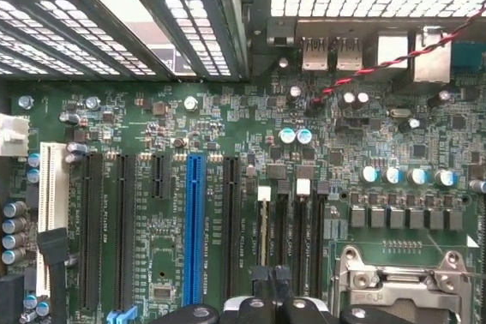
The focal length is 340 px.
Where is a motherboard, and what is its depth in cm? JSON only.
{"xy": [200, 183], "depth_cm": 18.5}
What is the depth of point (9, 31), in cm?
12.7
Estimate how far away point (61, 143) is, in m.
0.20
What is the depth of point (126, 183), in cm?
18.8
